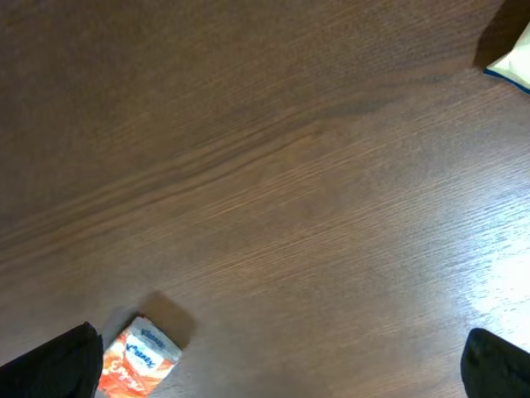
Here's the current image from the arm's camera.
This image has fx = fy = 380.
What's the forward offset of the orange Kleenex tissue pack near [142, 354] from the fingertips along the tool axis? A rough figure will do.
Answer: about 18cm
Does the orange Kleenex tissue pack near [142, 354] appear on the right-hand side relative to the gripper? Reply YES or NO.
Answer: NO
